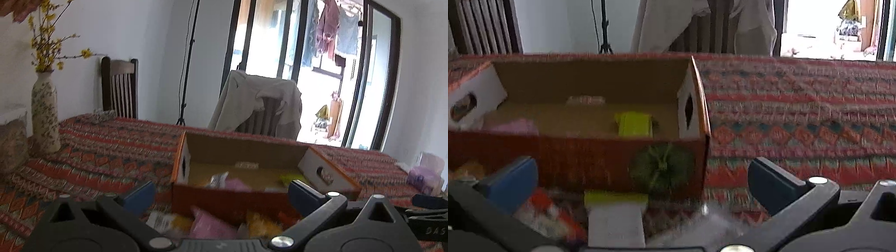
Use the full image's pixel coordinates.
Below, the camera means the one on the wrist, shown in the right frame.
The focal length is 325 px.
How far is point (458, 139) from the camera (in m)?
0.28
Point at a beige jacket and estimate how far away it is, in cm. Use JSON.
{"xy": [702, 3], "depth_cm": 119.7}
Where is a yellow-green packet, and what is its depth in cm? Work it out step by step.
Location: (633, 124)
Opposite edges: (616, 124), (653, 124)
Apparent span = 653 - 616 = 37 px
Real span ≈ 4.4 cm
Distance from the camera = focal length * real span / apparent span = 325 * 4.4 / 37 = 38.6 cm
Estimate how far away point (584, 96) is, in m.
0.50
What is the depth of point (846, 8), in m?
3.25
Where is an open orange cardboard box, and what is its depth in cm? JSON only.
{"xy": [573, 161], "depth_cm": 27.5}
